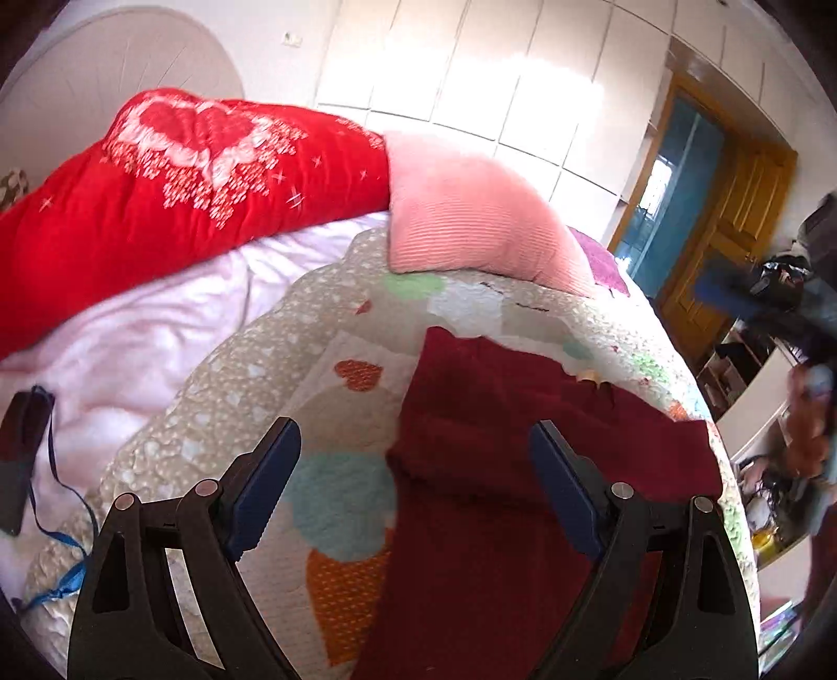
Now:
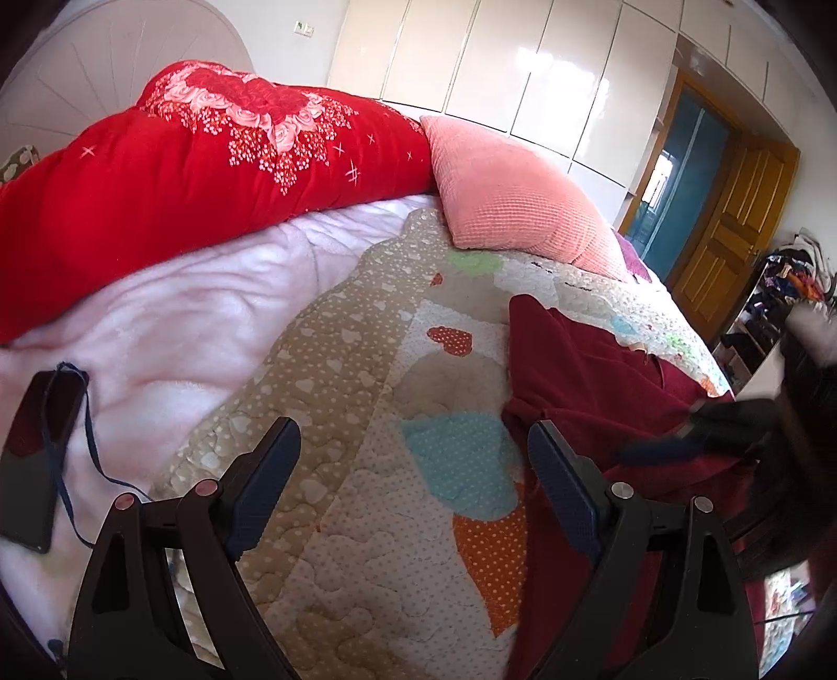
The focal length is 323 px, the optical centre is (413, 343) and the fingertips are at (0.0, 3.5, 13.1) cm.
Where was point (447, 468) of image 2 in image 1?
[317, 505]
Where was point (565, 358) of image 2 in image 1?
[478, 394]
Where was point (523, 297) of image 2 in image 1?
[435, 329]
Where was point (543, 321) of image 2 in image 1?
[455, 355]
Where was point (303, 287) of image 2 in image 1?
[228, 320]
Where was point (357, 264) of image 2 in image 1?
[284, 295]
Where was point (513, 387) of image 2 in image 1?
[405, 428]
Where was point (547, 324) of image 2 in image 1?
[459, 358]
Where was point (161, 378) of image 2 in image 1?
[104, 403]
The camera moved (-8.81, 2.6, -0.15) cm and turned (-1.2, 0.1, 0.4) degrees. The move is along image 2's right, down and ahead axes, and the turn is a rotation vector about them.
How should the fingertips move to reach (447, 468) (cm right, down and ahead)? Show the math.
In image 1: (317, 505)
Lens distortion: too large to triangulate
Depth: about 19.5 cm
Right of the camera: about 2.2 cm
Down from the camera: about 8.1 cm
From the fingertips = (right, down, depth) - fingertips = (2.2, 8.1, 19.5) - (0.0, 3.5, 13.1) = (2.2, 4.6, 6.4) cm
Is that point where the fingertips would close? no
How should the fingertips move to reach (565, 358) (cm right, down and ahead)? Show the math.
In image 1: (478, 394)
Lens distortion: too large to triangulate
Depth: about 26.7 cm
Right of the camera: about 13.6 cm
Down from the camera: about 1.4 cm
From the fingertips = (right, down, depth) - fingertips = (13.6, 1.4, 26.7) - (0.0, 3.5, 13.1) = (13.6, -2.1, 13.6) cm
Is that point where the fingertips would close? no
